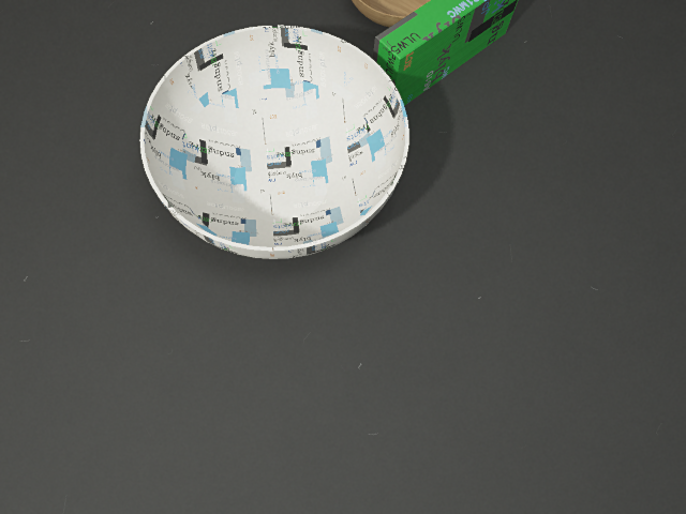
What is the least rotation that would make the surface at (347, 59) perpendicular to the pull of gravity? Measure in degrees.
79 deg
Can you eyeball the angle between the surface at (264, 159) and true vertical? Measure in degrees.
90 deg
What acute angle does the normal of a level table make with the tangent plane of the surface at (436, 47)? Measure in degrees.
0 deg
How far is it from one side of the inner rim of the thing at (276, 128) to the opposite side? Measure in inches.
6.4 inches
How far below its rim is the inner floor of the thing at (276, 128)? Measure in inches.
2.5 inches
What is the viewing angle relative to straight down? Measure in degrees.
23 deg
